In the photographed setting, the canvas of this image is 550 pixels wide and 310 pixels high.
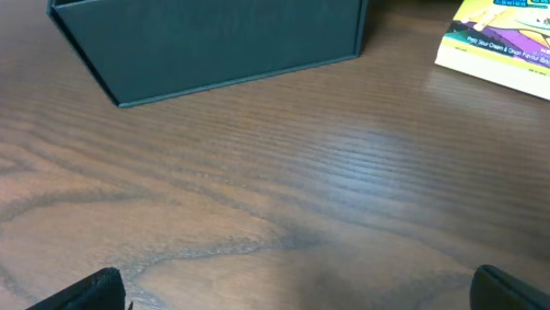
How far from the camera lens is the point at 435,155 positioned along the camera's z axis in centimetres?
21.1

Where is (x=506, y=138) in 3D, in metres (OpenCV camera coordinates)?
(0.144, -0.010, 0.212)

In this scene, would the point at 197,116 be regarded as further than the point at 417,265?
Yes

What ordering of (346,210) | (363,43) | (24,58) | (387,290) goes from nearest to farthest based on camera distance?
(387,290)
(346,210)
(363,43)
(24,58)

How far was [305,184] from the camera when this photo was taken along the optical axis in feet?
0.686

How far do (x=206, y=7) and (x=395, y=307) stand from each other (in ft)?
0.622

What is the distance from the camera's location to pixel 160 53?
22.4cm

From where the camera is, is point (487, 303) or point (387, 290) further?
point (387, 290)

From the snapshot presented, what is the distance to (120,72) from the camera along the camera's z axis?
0.230m

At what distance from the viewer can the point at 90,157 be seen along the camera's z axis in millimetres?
235

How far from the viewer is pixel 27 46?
0.992ft

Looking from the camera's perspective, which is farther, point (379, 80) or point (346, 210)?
point (379, 80)

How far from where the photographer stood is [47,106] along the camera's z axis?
0.864 ft

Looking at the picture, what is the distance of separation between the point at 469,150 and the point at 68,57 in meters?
0.303

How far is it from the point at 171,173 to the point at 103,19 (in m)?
0.093

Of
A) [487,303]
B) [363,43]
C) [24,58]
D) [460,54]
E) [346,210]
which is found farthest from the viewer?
[24,58]

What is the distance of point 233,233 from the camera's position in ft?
0.647

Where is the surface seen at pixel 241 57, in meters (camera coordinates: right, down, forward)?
(-0.022, -0.065, 0.240)

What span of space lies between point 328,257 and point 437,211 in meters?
0.067

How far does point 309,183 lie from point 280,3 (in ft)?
0.353

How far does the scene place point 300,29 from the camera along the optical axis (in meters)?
0.230

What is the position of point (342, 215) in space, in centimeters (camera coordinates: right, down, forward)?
(3.8, 3.4, 19.7)

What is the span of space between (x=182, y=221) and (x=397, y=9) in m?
0.234
